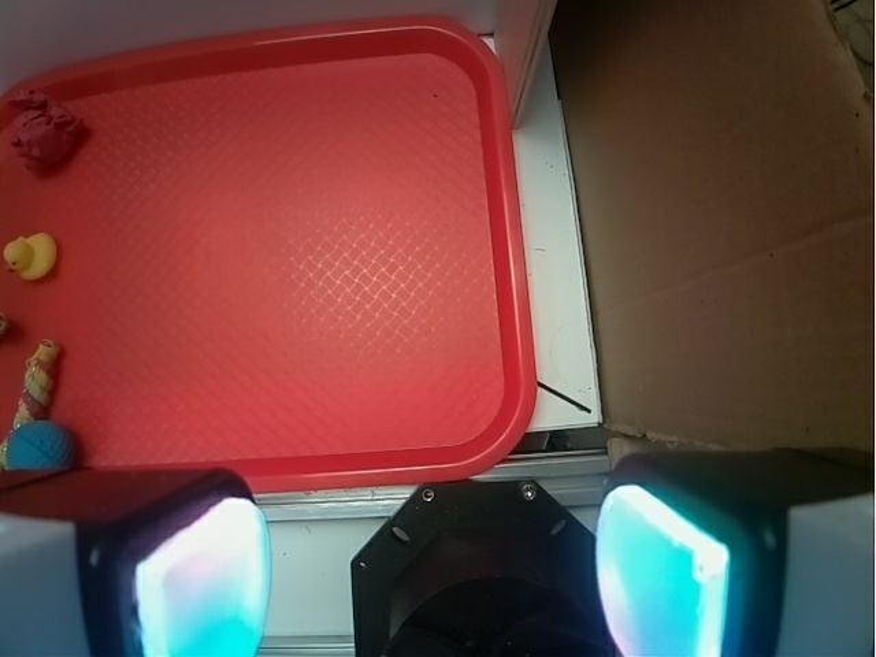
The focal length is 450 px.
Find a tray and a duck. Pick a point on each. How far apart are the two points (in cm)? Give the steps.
Tray: at (301, 245), depth ≈ 30.2 cm
Duck: at (30, 253), depth ≈ 28.7 cm
Difference across the image ≈ 18.6 cm
Depth difference = 30.2 - 28.7 = 1.5 cm
Distance = √(difference across the image² + depth difference²) = √(18.6² + 1.5²) = 18.7 cm
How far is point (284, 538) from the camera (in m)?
0.286
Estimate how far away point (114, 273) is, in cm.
30.3
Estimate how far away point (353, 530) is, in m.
0.285
